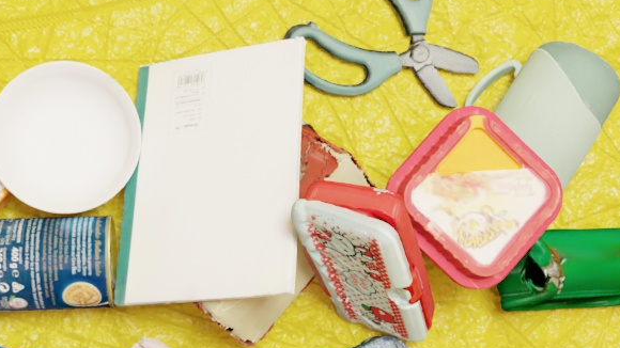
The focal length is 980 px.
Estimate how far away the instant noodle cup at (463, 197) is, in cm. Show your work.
Opposite edges: (418, 146), (528, 250)
Real size ≈ 12.2 cm
Size in the image = √((528 - 418)² + (250 - 146)²) = 151 px
Distance = focal length × real size / size in the image = 980 × 12.2 / 151 = 79.2 cm
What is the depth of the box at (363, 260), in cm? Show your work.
Opposite edges: (335, 182), (405, 340)
Real size ≈ 13.2 cm
Size in the image = √((405 - 335)² + (340 - 182)²) = 173 px
Distance = focal length × real size / size in the image = 980 × 13.2 / 173 = 74.8 cm
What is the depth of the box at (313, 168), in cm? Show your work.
Opposite edges: (341, 148), (228, 334)
Real size ≈ 17.3 cm
Size in the image = √((341 - 228)² + (334 - 148)²) = 218 px
Distance = focal length × real size / size in the image = 980 × 17.3 / 218 = 77.8 cm
